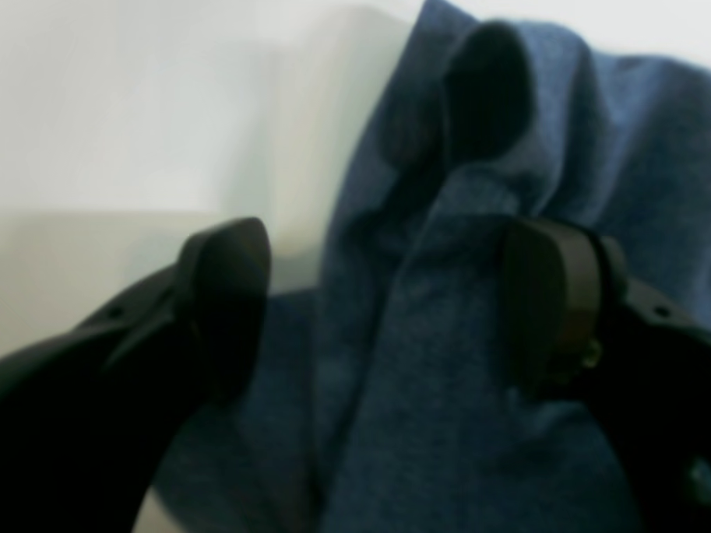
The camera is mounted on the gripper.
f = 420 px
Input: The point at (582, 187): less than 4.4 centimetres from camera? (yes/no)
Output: no
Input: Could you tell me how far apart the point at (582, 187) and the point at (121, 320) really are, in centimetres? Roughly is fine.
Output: roughly 10 centimetres
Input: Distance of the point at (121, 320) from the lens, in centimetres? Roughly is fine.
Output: roughly 8 centimetres
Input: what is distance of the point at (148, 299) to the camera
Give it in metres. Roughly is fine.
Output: roughly 0.08 metres
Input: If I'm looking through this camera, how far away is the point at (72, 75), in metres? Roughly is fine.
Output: roughly 0.12 metres
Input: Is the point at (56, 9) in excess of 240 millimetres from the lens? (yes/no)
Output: no
